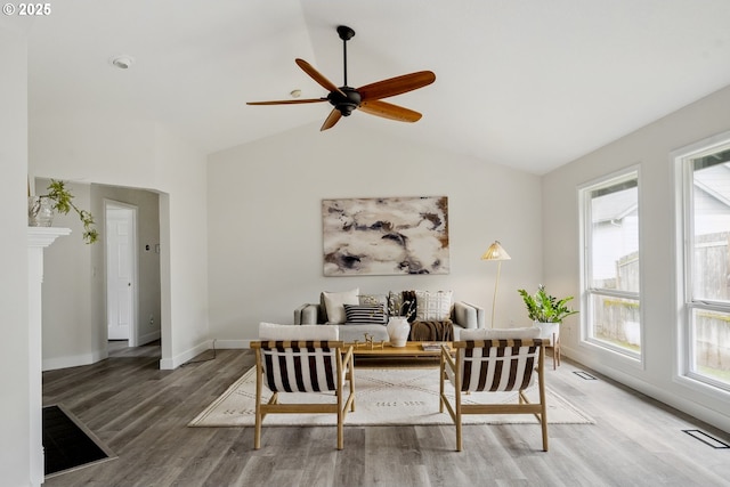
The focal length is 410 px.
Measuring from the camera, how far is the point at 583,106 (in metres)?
3.77

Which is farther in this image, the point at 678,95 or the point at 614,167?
the point at 614,167

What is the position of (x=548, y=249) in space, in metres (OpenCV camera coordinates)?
(2.69, 0.08, 5.95)

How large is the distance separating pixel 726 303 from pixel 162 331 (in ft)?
18.5

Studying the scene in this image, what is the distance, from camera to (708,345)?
10.8 ft

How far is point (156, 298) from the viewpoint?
7.07 meters

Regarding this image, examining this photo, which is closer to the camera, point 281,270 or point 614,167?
point 614,167

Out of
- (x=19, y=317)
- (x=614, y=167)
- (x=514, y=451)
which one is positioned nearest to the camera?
(x=19, y=317)

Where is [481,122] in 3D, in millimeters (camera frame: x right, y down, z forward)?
(1383, -1431, 4793)

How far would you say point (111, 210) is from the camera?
6.59m

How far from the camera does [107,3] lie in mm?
2834

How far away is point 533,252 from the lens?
20.0 feet

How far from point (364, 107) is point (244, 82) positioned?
1.82m

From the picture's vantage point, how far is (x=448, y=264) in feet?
19.9

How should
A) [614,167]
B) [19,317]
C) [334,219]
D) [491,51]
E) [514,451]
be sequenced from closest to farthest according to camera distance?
[19,317] < [514,451] < [491,51] < [614,167] < [334,219]

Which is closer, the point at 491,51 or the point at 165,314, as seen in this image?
the point at 491,51

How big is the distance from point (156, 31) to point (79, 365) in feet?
14.3

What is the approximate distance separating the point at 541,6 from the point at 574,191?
10.4 ft

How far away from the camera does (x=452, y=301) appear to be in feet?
19.4

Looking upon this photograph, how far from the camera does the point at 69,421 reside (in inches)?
133

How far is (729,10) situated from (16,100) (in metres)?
4.05

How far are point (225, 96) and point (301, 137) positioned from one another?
1735 millimetres

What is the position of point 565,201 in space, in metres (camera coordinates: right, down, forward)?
(2.70, -0.57, 5.47)
